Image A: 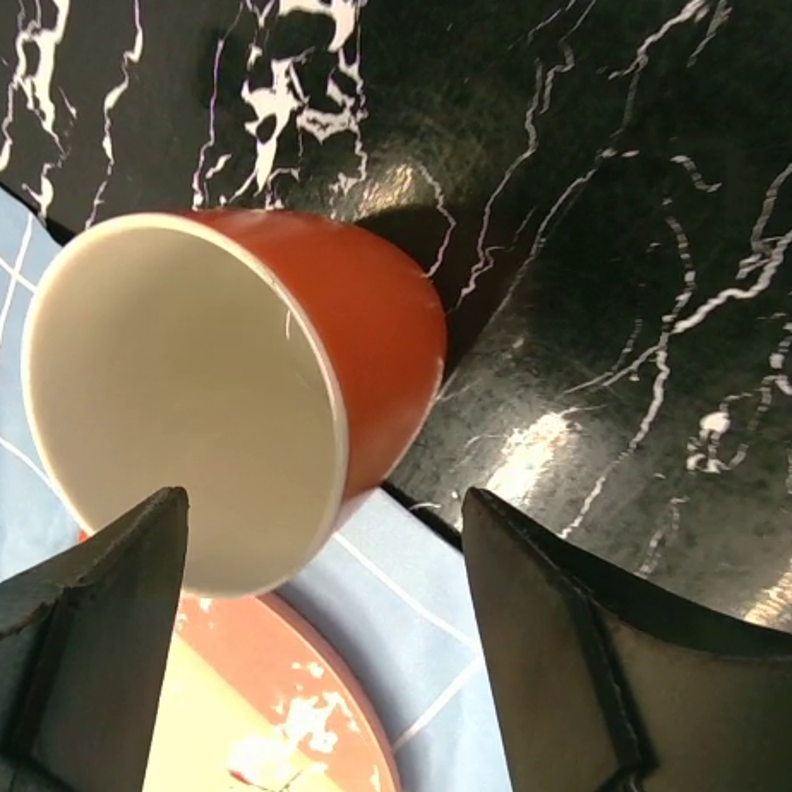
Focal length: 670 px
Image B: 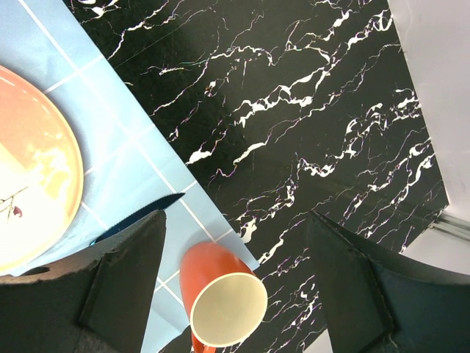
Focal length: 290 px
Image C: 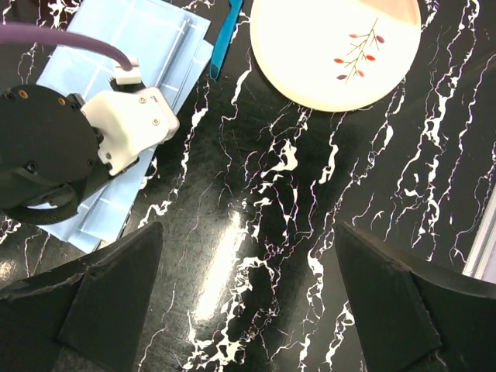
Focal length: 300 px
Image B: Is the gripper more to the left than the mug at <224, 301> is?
No.

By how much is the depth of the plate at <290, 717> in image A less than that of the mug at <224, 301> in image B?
4.8 cm.

